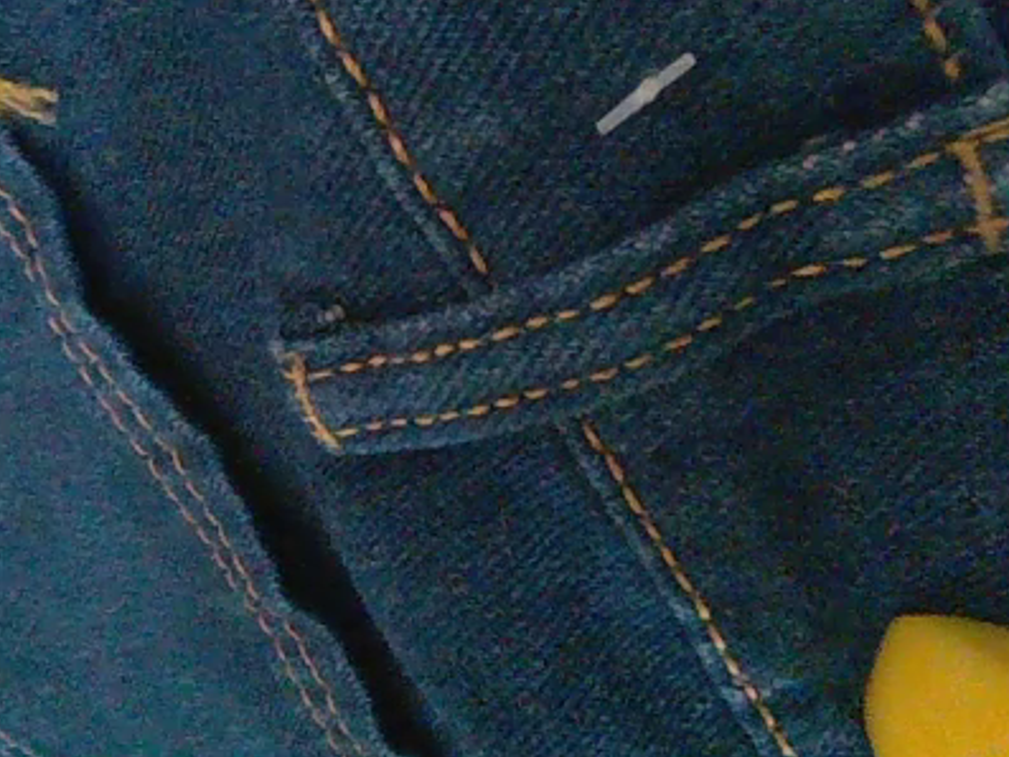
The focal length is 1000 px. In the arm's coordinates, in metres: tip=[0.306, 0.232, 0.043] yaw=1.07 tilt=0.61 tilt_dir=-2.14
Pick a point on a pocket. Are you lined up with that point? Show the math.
Pocket: at (21, 522)
Spot straight below the gripper: (490, 552)
Offset right in the picture: about -0.087 m
Offset up in the picture: about -0.032 m, ignoring height (the point only appears above the landing spot because of the viewpoint)
Picture right, in the arm's axes = (cos(yaw), sin(yaw)) = (cos(1.07), sin(1.07)) = (0.480, 0.877)
Picture up, in the arm's axes = (-sin(yaw), cos(yaw)) = (-0.877, 0.480)
Move = offset right * picture right + offset up * picture up = -0.087 * (0.480, 0.877) + (-0.032) * (-0.877, 0.480) = (-0.014, -0.092) m
New position = tip + move = (0.306, 0.232) + (-0.014, -0.092) = (0.292, 0.140) m
Length of the move = sqrt((-0.014)^2 + (-0.092)^2) = 0.093 m
Lined up (within 0.02 m)? 0.093 >= 0.02, so no
